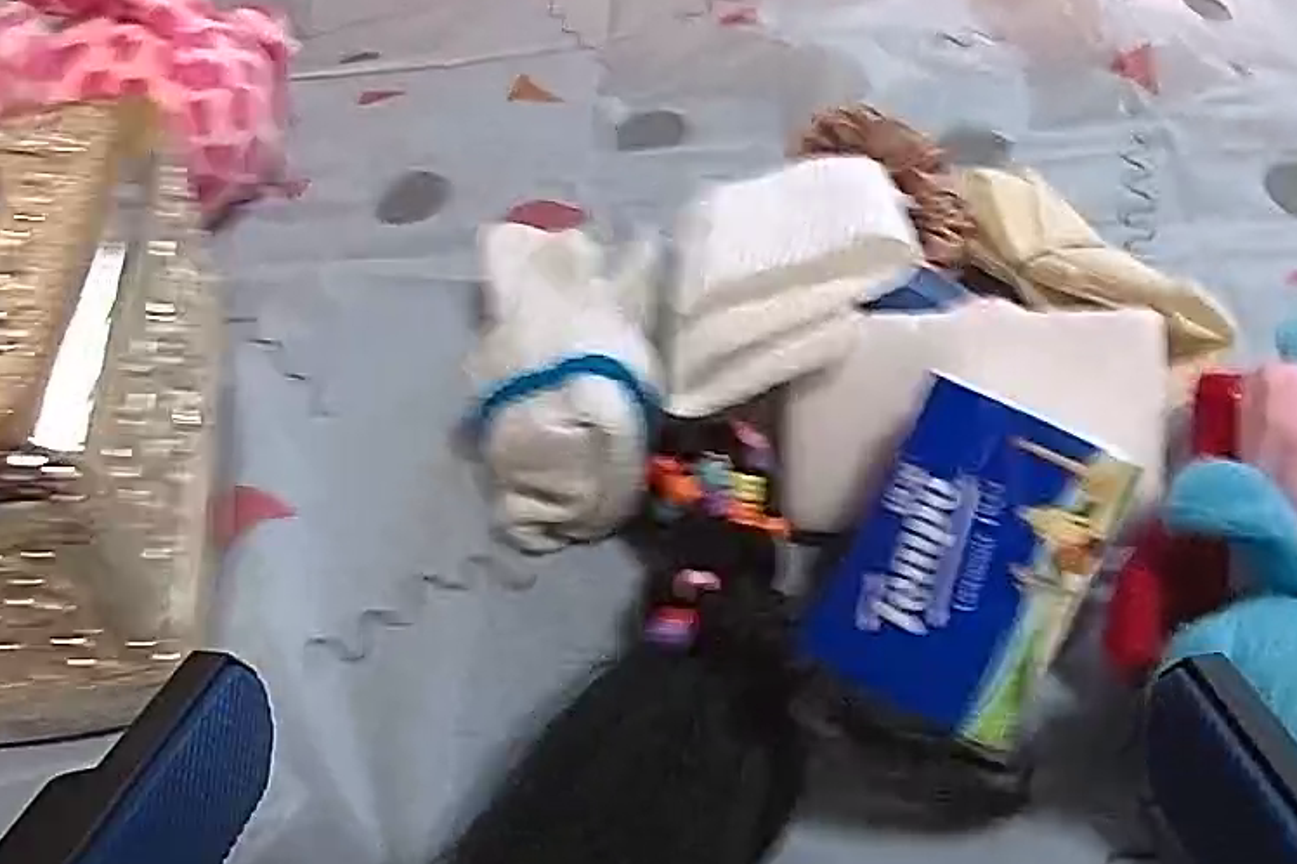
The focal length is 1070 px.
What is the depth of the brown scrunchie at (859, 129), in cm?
36.8
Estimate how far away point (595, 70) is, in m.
0.488
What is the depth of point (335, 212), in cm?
40.9
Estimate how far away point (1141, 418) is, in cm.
24.1
